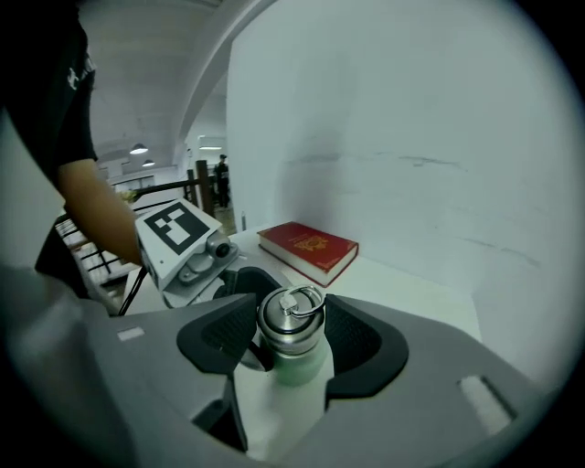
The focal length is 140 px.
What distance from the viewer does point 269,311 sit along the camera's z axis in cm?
9.1

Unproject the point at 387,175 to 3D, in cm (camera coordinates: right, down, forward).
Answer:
(23.1, -13.4, 28.7)

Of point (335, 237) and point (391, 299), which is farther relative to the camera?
point (335, 237)

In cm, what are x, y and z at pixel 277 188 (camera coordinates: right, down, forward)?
(-6.5, -17.4, 56.9)

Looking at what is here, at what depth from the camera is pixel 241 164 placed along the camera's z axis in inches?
28.11

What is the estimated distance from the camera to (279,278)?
0.555 ft

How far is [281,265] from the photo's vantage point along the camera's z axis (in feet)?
1.19

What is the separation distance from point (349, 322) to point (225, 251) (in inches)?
5.36

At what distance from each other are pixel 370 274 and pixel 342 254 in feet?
0.31

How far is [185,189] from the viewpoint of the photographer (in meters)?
1.86

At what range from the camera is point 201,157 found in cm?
365.8

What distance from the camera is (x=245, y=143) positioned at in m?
0.64

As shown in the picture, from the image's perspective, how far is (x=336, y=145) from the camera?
13.76 inches

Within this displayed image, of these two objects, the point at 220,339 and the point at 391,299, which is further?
the point at 391,299

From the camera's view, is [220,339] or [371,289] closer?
[220,339]

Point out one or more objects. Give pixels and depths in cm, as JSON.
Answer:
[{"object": "steel lid", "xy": [291, 322], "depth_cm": 8.9}]

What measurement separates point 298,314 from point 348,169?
378 mm

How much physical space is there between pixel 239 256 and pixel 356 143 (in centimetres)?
38.0
